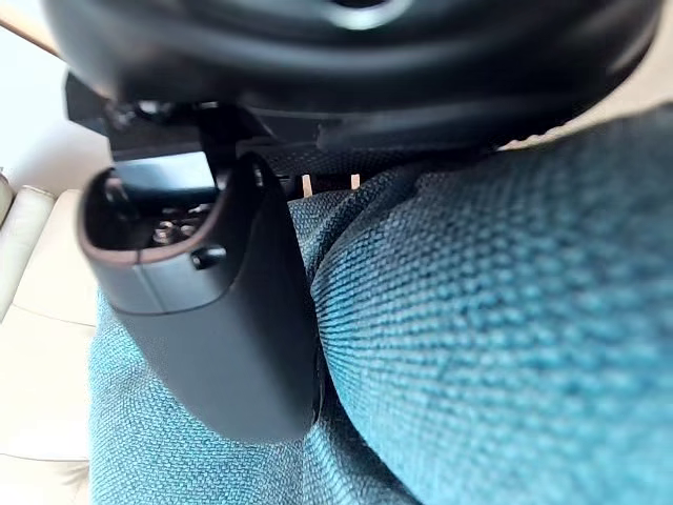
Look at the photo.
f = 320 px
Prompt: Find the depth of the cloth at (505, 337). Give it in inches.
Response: about 1.6 in

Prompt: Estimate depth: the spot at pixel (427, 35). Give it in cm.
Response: about 4.3 cm

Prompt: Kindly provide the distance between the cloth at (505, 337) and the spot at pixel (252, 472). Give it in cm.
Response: about 8.6 cm

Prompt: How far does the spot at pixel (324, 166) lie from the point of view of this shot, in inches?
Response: about 3.1 in

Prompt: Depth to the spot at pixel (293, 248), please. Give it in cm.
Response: about 7.3 cm

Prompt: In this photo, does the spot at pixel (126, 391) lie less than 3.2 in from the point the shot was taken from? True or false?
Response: false

